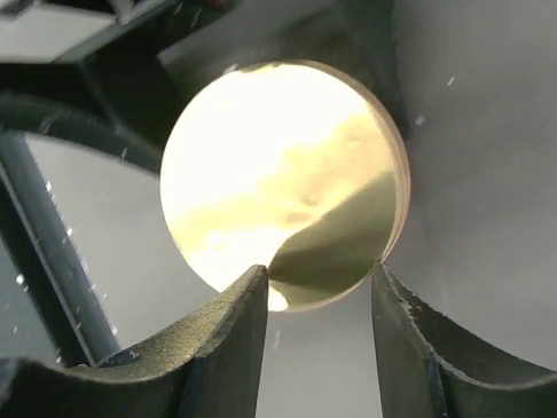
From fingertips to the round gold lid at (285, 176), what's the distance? Something like 3 centimeters.
